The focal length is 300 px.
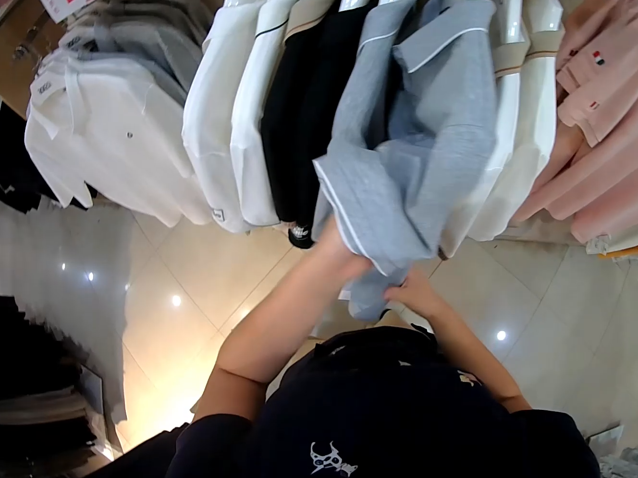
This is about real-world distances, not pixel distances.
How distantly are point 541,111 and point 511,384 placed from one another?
1.245ft

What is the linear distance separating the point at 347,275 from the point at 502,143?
23.8cm

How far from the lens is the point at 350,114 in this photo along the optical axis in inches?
11.38

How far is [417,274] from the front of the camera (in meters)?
0.406

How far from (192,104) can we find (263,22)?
0.132 meters

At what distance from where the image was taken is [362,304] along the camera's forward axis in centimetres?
49.9

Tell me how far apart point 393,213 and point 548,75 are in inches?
10.79

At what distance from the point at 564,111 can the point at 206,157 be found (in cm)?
53.1

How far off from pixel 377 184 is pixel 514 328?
146.2 centimetres

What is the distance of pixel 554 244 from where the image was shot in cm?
121.8

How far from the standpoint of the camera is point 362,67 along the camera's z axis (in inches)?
10.69

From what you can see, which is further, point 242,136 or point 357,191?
point 242,136

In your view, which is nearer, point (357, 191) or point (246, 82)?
point (357, 191)

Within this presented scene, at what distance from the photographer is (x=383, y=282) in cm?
43.8

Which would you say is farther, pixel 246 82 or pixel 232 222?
pixel 232 222

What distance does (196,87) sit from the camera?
11.92 inches

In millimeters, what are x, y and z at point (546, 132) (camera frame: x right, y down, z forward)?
(264, -124, 254)

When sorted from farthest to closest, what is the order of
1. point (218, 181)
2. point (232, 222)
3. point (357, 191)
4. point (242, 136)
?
point (232, 222) → point (218, 181) → point (242, 136) → point (357, 191)

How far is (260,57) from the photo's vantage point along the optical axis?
11.40 inches

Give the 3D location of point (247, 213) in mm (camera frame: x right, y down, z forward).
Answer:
(-122, -42, 495)

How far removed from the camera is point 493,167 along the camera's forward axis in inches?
12.12

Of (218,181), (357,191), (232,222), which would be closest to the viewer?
(357,191)

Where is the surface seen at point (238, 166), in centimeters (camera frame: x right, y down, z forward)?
(-11.0, -9.6, 37.9)
